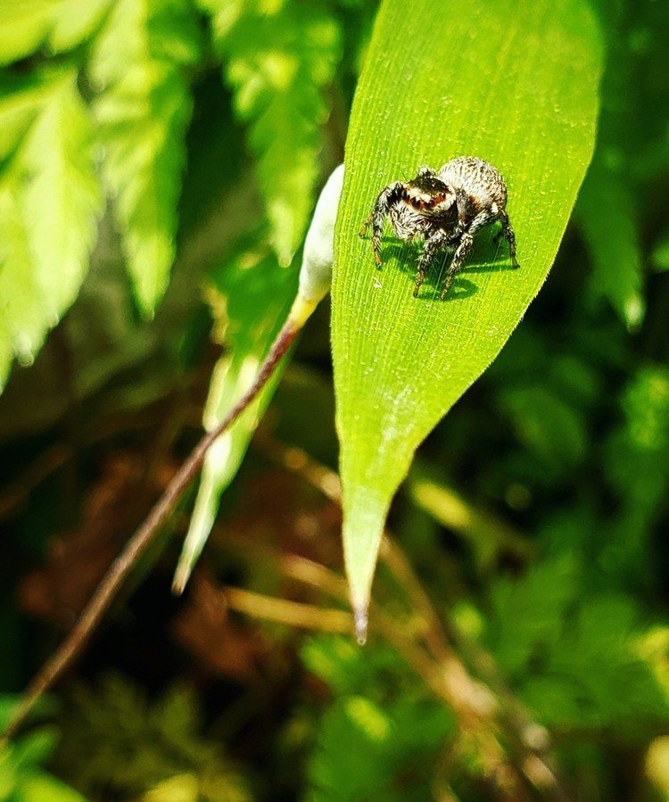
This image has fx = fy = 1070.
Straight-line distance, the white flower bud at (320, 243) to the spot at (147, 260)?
Measured in 3D, the distance from the white flower bud at (320, 243) to the spot at (147, 260) is 2.6 cm.
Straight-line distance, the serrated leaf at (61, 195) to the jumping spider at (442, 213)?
Measured in 3D, the distance from the serrated leaf at (61, 195) to the jumping spider at (442, 213) is 3.9 cm.
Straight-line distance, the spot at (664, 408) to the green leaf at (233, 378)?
Measured in 3D, the distance from the spot at (664, 408) to the green leaf at (233, 378) is 5.9 cm.
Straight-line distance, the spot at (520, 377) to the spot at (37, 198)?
Measured in 3D, the distance from the spot at (520, 377) to the spot at (37, 198) is 6.7 cm.
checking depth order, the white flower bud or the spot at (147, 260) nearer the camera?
In the comparison between the white flower bud and the spot at (147, 260), the closer to the camera is the white flower bud.
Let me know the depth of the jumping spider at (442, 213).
The jumping spider at (442, 213) is at a depth of 6.2 cm.
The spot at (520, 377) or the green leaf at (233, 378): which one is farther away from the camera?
Between the spot at (520, 377) and the green leaf at (233, 378), the greater distance from the camera belongs to the spot at (520, 377).
